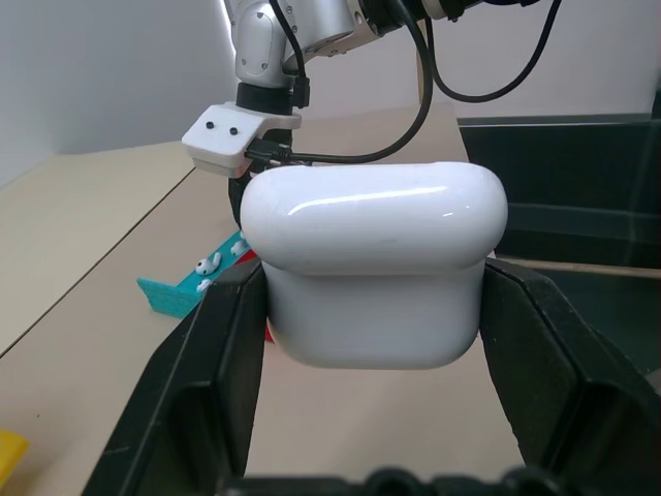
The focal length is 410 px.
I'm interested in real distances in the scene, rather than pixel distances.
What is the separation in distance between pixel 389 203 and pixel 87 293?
0.369m

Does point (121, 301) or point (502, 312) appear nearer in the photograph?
point (502, 312)

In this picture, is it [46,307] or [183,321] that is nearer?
[183,321]

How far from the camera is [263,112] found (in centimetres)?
32.3

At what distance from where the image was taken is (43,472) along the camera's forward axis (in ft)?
0.704

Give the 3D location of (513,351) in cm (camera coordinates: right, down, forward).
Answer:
(3.5, 2.0, 7.6)

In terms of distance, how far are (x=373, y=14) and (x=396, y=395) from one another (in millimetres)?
264

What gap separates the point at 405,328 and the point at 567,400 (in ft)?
0.116

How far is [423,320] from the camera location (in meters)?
0.089

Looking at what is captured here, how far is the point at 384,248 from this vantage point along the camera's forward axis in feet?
0.249

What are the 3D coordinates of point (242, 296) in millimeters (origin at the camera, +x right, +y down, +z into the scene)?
(-17, 9, 79)

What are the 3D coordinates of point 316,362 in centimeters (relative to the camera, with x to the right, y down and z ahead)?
(-0.3, 2.7, 9.5)

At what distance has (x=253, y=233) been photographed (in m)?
0.079

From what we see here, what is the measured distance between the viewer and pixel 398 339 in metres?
0.090

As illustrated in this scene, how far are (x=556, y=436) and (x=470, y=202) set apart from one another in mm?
41

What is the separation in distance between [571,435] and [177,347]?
65 millimetres

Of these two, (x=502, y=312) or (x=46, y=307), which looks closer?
(x=502, y=312)

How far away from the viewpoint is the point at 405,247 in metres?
0.075

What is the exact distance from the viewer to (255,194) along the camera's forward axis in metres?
0.080

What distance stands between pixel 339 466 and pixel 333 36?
28.2 centimetres

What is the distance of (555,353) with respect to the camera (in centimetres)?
6.3
